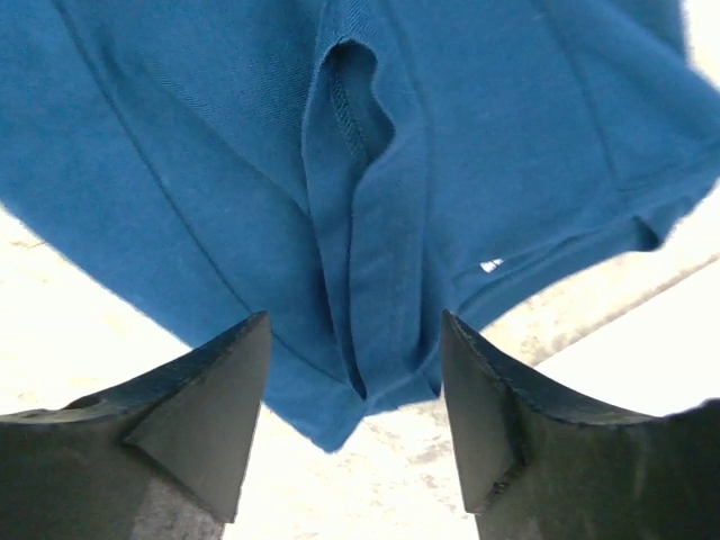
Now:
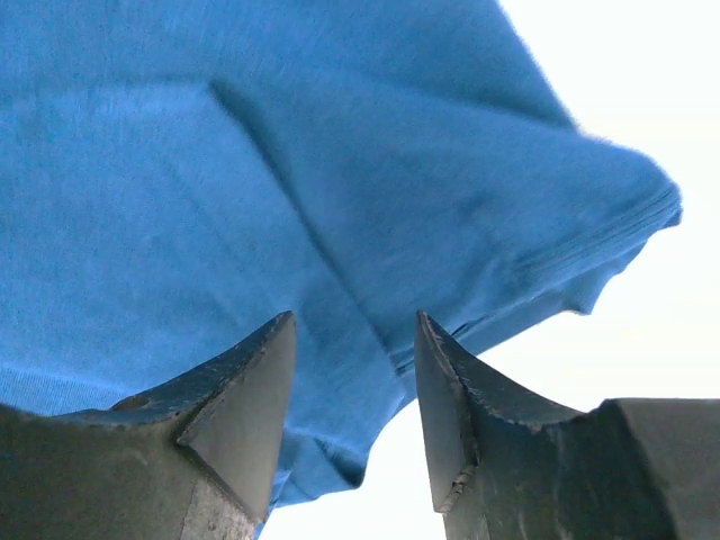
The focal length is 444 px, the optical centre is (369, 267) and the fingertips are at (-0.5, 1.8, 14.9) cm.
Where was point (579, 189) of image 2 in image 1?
[687, 121]
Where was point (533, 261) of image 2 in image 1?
[636, 185]
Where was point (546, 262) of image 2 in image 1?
[645, 188]
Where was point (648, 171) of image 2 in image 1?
out of view
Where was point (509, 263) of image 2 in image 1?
[618, 184]
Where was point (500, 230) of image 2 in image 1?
[619, 151]
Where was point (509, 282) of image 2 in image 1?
[612, 204]
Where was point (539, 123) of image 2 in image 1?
[665, 45]
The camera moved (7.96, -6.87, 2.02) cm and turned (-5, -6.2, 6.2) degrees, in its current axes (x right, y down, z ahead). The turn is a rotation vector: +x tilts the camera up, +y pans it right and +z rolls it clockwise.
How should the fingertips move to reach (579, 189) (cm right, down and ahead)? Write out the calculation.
In image 1: (687, 121)
Lens distortion: small
Without the rotation = (687, 121) rotated by (5, 6.2, -6.2) degrees = (758, 20)
Shift in x = 758 - 579 = 179 px
Pixels from centre = 758 - 369 = 389 px
Depth = (focal length × move right - pixels from centre × move ahead) / shift = (444 × 7.96 - 389 × 2.02) / 179 = (3534.24 - 785.78) / 179 = 2748.46 / 179 = 15.4 cm
Right of the camera = (x - centre x) × depth / focal length = (579 - 369) × 15.4 / 444 = 7.3 cm
Down from the camera = (y - centre y) × depth / focal length = (189 - 267) × 15.4 / 444 = -2.7 cm
From the fingertips = (right, down, depth) - fingertips = (7.3, -2.7, 15.4) - (-0.5, 1.8, 14.9) = (7.8, -4.5, 0.5) cm
Between the fingers? no
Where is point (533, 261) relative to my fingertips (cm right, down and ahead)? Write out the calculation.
In image 1: (636, 185)
Lens distortion: small
Without the rotation = (636, 185) rotated by (5, 6.2, -6.2) degrees = (700, 102)
Shift in x = 700 - 533 = 167 px
Pixels from centre = 700 - 369 = 331 px
Depth = (focal length × move right - pixels from centre × move ahead) / shift = (444 × 7.96 - 331 × 2.02) / 167 = (3534.24 - 668.62) / 167 = 2865.62 / 167 = 17.2 cm
Right of the camera = (x - centre x) × depth / focal length = (533 - 369) × 17.2 / 444 = 6.4 cm
Down from the camera = (y - centre y) × depth / focal length = (261 - 267) × 17.2 / 444 = -0.2 cm
From the fingertips = (right, down, depth) - fingertips = (6.4, -0.2, 17.2) - (-0.5, 1.8, 14.9) = (6.9, -2.0, 2.3) cm
Between the fingers? no
